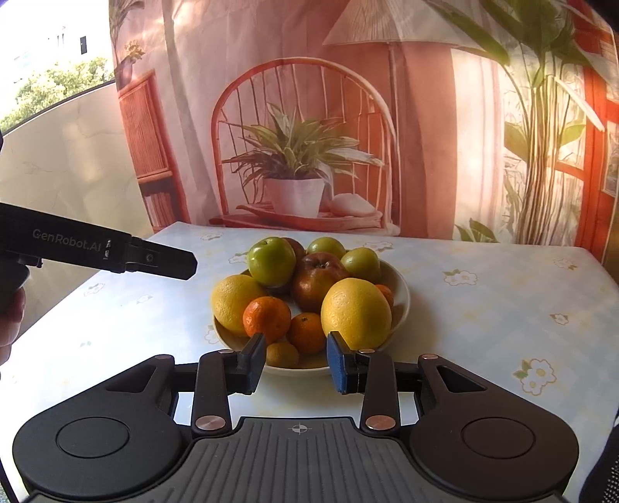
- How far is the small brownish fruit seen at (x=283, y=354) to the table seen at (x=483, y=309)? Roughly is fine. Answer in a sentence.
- A straight line from the small brownish fruit seen at (x=283, y=354) to the table seen at (x=483, y=309) would be 21cm long.
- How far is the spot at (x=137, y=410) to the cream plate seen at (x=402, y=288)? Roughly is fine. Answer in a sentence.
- A straight line from the spot at (x=137, y=410) to the cream plate seen at (x=402, y=288) would be 26cm long.
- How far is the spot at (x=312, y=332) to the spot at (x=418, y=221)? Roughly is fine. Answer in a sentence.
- A straight line from the spot at (x=312, y=332) to the spot at (x=418, y=221) would be 40cm long.
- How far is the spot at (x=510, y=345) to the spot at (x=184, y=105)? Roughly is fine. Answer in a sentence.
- A straight line from the spot at (x=510, y=345) to the spot at (x=184, y=105) would be 74cm long.
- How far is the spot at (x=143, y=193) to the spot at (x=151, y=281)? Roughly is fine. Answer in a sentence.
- A straight line from the spot at (x=143, y=193) to the spot at (x=151, y=281) would be 50cm long.
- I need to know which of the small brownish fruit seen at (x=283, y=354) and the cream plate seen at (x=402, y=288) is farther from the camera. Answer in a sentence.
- Of the small brownish fruit seen at (x=283, y=354) and the cream plate seen at (x=402, y=288), the one sitting further away is the cream plate.
